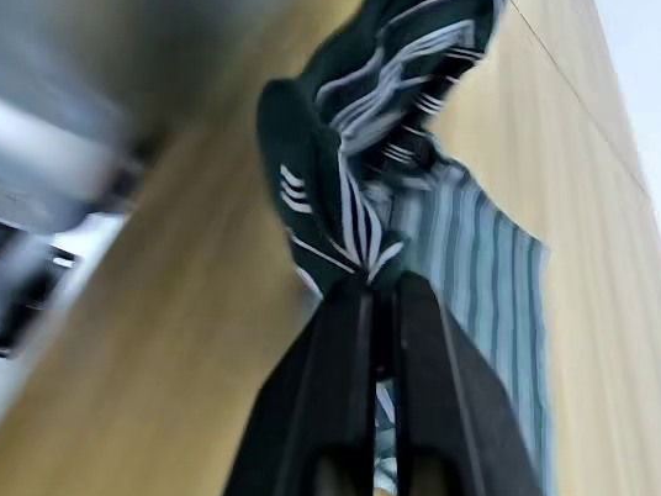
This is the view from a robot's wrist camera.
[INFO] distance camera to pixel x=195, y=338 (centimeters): 17.6
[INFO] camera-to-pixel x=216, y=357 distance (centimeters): 17.8
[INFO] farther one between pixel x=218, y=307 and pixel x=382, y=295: pixel x=218, y=307
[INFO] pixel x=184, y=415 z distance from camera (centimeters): 16.4
